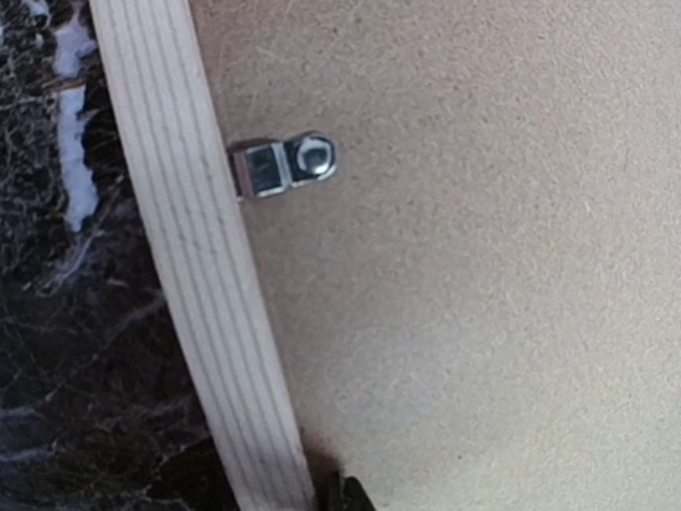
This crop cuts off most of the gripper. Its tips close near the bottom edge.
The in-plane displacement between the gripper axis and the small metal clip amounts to 4 mm to the left and 62 mm up.
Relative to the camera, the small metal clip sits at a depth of 89 mm.
